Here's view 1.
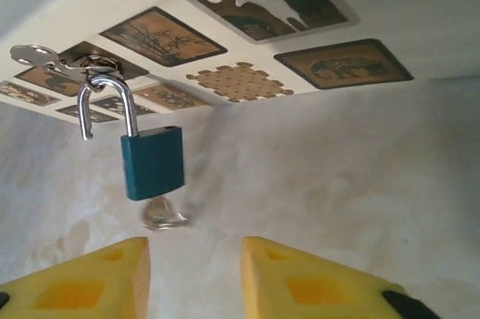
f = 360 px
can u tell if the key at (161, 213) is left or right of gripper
From the hand's current position, the key at (161, 213) is to the left.
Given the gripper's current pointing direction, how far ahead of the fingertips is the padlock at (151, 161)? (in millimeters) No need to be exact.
Looking down the gripper's axis, the fingertips are behind the padlock at (151, 161) by 43 mm.
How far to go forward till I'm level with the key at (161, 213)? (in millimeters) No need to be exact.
The gripper's remaining advance to be level with the key at (161, 213) is 52 mm.
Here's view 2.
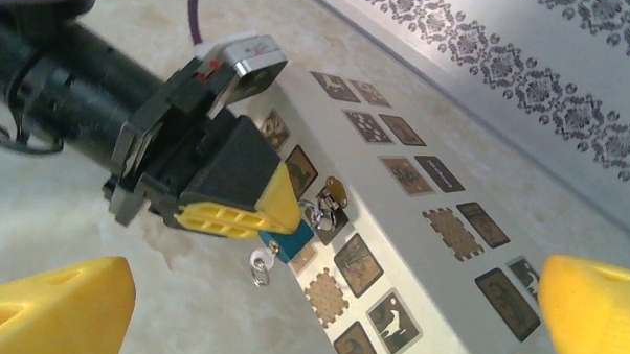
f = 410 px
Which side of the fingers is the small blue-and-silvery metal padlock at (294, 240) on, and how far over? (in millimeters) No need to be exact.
The off-center distance of the small blue-and-silvery metal padlock at (294, 240) from the gripper centerline is 24 mm left.
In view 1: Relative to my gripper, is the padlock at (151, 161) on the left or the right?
With respect to the fingers, the padlock at (151, 161) is located on the left.
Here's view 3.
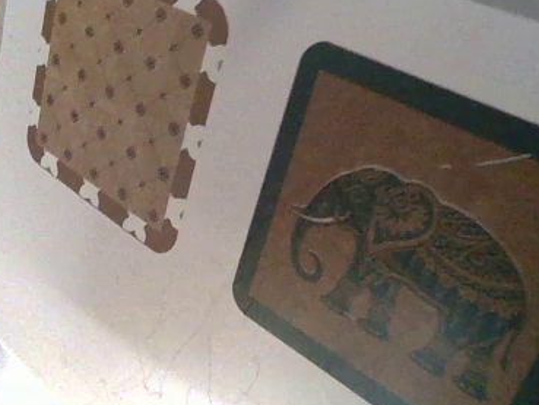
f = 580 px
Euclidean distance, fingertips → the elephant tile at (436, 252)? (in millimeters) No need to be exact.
The elephant tile at (436, 252) lies roughly 45 mm from the fingertips.
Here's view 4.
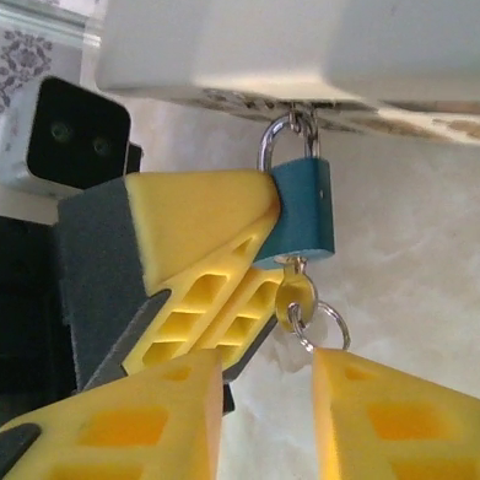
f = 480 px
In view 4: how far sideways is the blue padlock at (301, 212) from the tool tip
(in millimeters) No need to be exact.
The sideways correction needed to align the end effector with the blue padlock at (301, 212) is 8 mm right.
